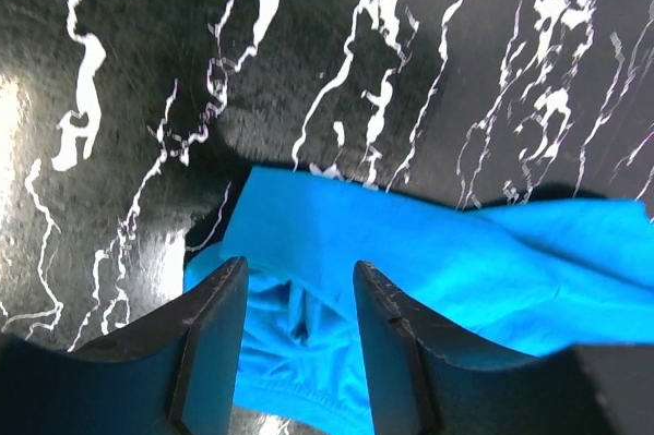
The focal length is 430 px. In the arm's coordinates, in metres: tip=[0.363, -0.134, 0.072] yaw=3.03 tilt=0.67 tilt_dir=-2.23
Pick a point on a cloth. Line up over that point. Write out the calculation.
Cloth: at (540, 277)
Spot straight below the gripper: (278, 249)
Offset right in the picture ~ 0.152 m
Offset up in the picture ~ -0.037 m
Picture right, in the arm's axes = (cos(yaw), sin(yaw)) = (cos(3.03), sin(3.03)) = (-0.994, 0.111)
Picture up, in the arm's axes = (-sin(yaw), cos(yaw)) = (-0.111, -0.994)
Move = offset right * picture right + offset up * picture up = 0.152 * (-0.994, 0.111) + (-0.037) * (-0.111, -0.994) = (-0.147, 0.054) m
Target = tip + move = (0.363, -0.134) + (-0.147, 0.054) = (0.216, -0.080) m
Length of the move = sqrt((-0.147)**2 + 0.054**2) = 0.157 m
Lined up before the move (within 0.02 m)? 0.157 >= 0.02, so no
